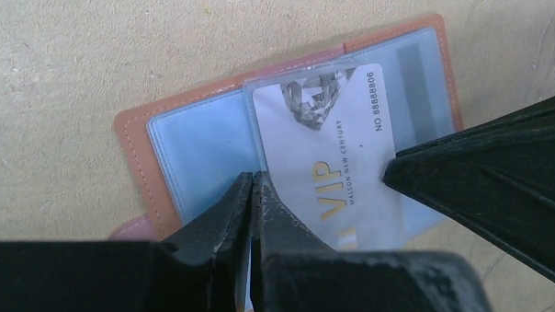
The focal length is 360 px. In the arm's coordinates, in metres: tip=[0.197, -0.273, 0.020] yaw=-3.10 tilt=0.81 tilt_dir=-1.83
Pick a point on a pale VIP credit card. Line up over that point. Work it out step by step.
Pale VIP credit card: at (332, 154)
Spot straight below the gripper: (246, 175)
Gap right in the image ≈ 0.039 m
Gap up in the image ≈ 0.008 m
Image right, in the arm's axes = (cos(yaw), sin(yaw)) = (cos(-3.10), sin(-3.10)) = (-0.999, -0.042)
Image up, in the arm's axes = (-sin(yaw), cos(yaw)) = (0.042, -0.999)
Move = gap right × image right + gap up × image up = 0.039 × (-0.999, -0.042) + 0.008 × (0.042, -0.999) = (-0.039, -0.010) m
New position = tip + move = (0.197, -0.273) + (-0.039, -0.010) = (0.158, -0.283) m
Distance to move = √((-0.039)² + (-0.010)²) = 0.040 m
Lined up before the move (within 0.02 m)? 0.040 ≥ 0.02, so no
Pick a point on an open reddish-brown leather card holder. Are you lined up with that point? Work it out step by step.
Open reddish-brown leather card holder: at (194, 158)
Spot straight below the gripper: (246, 175)
Gap right in the image ≈ -0.023 m
Gap up in the image ≈ 0.009 m
Image right, in the arm's axes = (cos(yaw), sin(yaw)) = (cos(-3.10), sin(-3.10)) = (-0.999, -0.042)
Image up, in the arm's axes = (-sin(yaw), cos(yaw)) = (0.042, -0.999)
Move = gap right × image right + gap up × image up = -0.023 × (-0.999, -0.042) + 0.009 × (0.042, -0.999) = (0.023, -0.008) m
New position = tip + move = (0.197, -0.273) + (0.023, -0.008) = (0.220, -0.281) m
Distance to move = √(0.023² + (-0.008)²) = 0.024 m
Lined up (within 0.02 m)? 0.024 ≥ 0.02, so no
